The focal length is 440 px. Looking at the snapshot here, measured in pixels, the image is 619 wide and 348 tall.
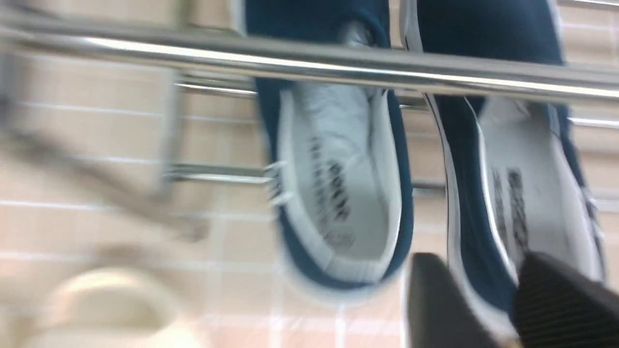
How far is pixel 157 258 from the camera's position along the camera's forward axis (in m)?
0.338

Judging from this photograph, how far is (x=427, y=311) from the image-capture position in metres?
0.090

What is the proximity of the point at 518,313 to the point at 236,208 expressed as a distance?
263 mm

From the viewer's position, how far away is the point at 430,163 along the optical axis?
368 millimetres

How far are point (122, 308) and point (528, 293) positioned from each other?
29.6cm

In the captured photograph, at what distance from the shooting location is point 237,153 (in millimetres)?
367

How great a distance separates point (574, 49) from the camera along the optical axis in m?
0.412

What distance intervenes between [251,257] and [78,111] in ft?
0.624

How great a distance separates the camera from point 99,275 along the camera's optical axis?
12.92 inches

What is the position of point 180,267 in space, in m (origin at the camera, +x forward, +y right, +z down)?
(0.338, -0.101, 0.068)

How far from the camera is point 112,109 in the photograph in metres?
0.370

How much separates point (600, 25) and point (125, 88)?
1.465 ft

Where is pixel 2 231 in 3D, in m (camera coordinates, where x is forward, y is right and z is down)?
(0.337, -0.238, 0.040)

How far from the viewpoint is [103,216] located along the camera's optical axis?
1.126 ft

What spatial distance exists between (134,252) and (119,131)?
0.335 feet

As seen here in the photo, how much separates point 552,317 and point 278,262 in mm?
258

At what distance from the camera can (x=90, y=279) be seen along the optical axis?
1.074ft

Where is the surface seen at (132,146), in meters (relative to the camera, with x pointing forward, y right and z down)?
(0.361, -0.148, -0.027)
